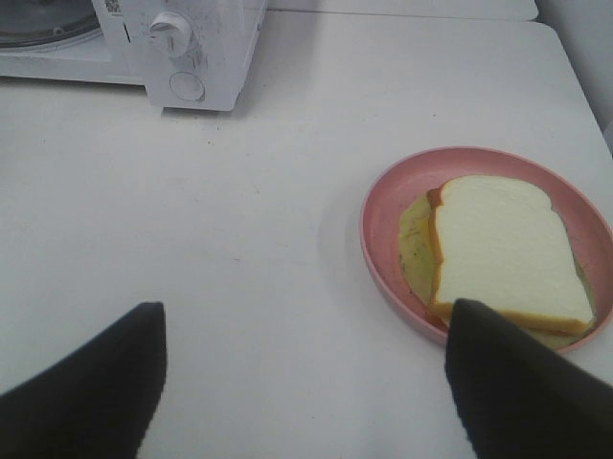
- Give the lateral move that would center the gripper on the sandwich near (503, 253). In m, please. Tell me briefly.
- 0.153 metres to the right.
- From the fingertips, how far forward (along the gripper axis) is the sandwich near (503, 253), in m? Tell me briefly.
- About 0.222 metres.
